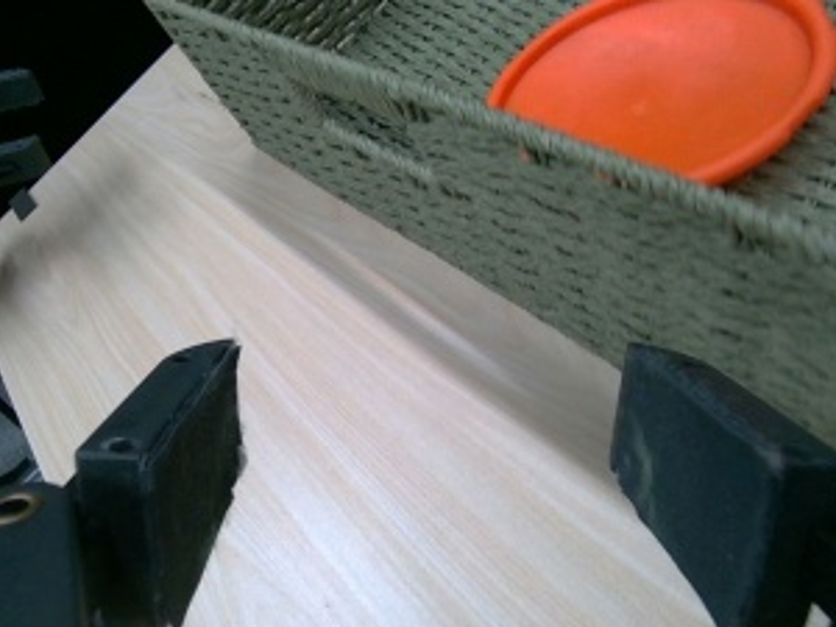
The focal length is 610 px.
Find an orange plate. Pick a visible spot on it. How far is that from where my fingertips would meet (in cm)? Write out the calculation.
Where the fingertips would meet: at (414, 369), depth ≈ 11.2 cm
Orange plate: at (670, 76), depth ≈ 28.2 cm
Forward = object depth - fingertip depth = 28.2 - 11.2 = 17.0 cm
Right of the fingertips ≈ 13.3 cm
Down from the fingertips ≈ -12.7 cm
Straight-line distance = √(forward² + right² + down²) = √(17.0² + 13.3² + (-12.7)²) = 25.0 cm
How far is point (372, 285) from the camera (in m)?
0.325
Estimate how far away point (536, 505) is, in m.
0.234
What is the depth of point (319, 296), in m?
0.339
